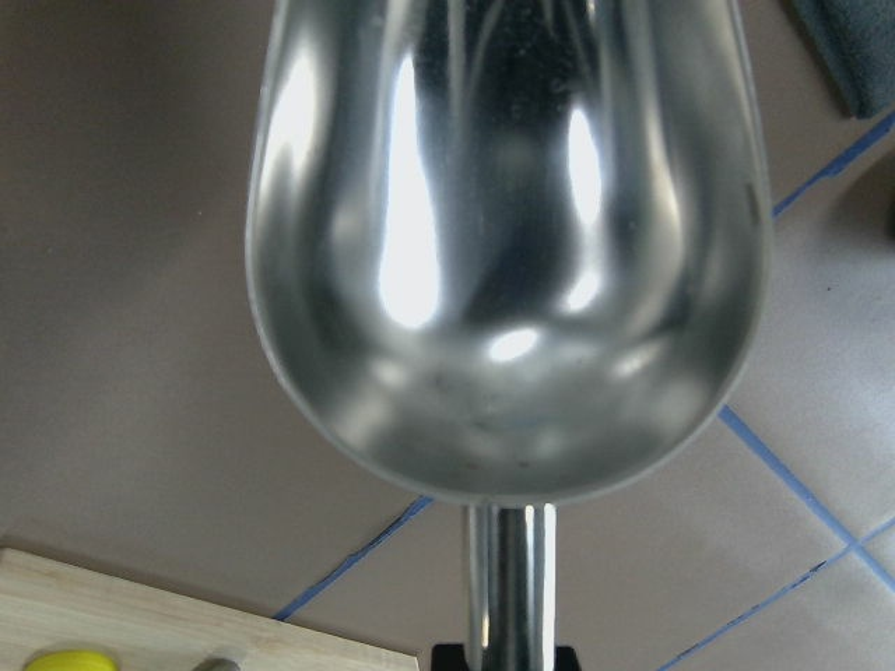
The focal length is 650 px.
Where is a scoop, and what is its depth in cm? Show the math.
Pixel: (511, 238)
Endpoints: (260, 335), (751, 335)
Size in pixels = 751 - 260 = 491 px
Physical size ≈ 11.0 cm
Depth = focal length × physical size / size in pixels = 650 × 11.0 / 491 = 14.6 cm
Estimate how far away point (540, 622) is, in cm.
11.0
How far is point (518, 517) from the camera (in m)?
0.113
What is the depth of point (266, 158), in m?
0.144
